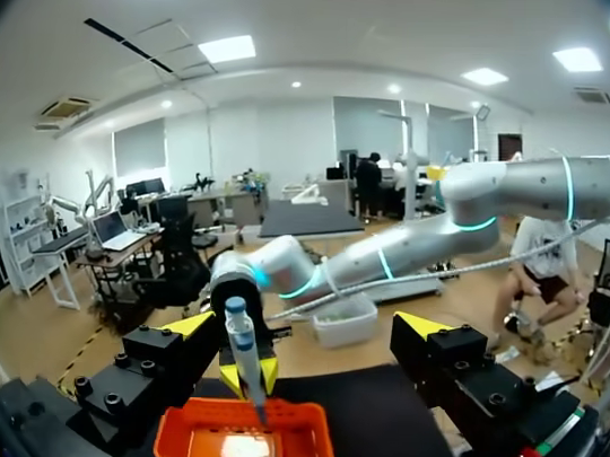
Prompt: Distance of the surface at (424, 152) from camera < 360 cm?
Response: no

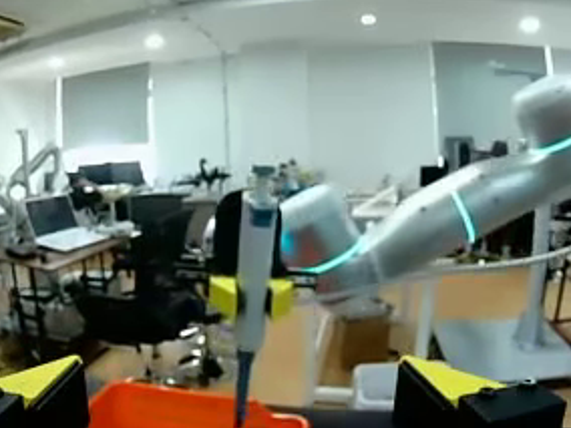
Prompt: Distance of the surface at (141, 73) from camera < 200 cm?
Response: no

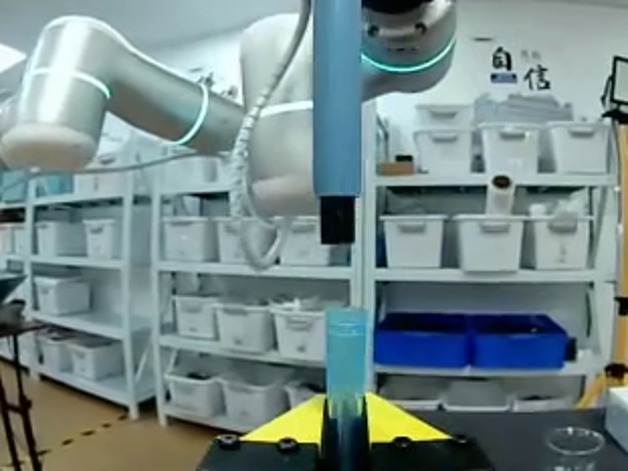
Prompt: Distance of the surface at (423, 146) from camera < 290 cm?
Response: yes

